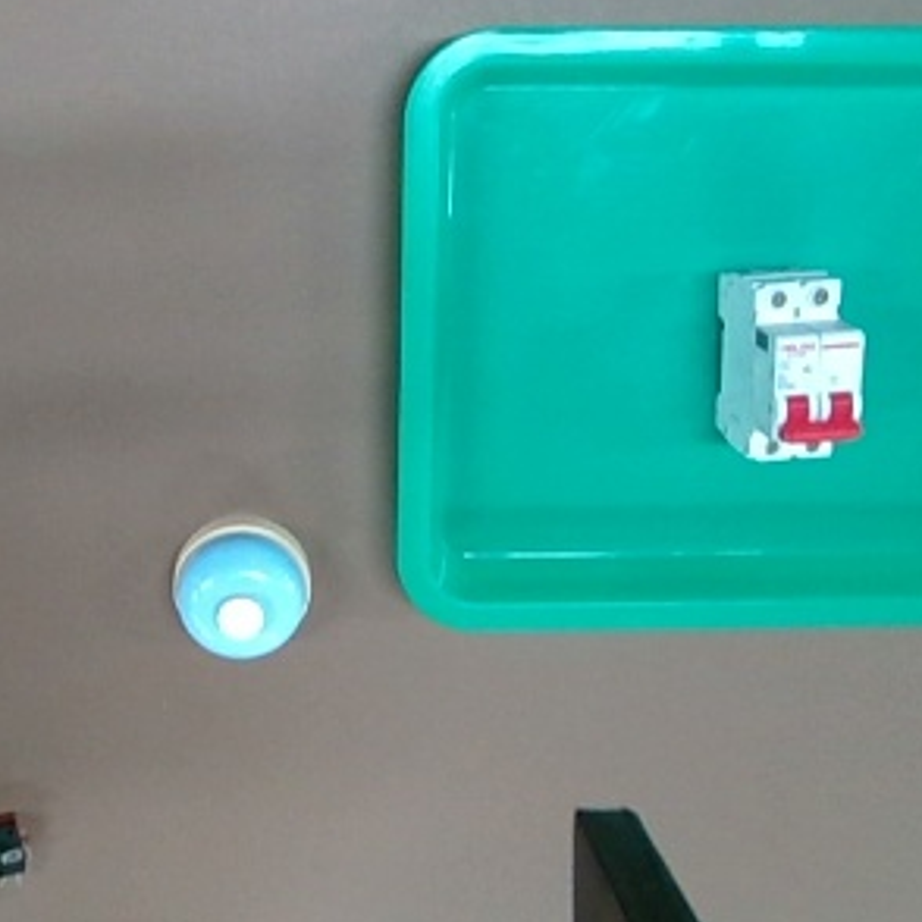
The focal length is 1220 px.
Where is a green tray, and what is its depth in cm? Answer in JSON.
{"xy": [475, 547], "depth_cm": 56.7}
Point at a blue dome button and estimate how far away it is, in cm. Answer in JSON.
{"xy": [243, 584], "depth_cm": 53.7}
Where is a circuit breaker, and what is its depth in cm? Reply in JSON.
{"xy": [785, 362], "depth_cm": 47.9}
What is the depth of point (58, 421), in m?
0.551
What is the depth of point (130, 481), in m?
0.559
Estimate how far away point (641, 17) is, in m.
0.505
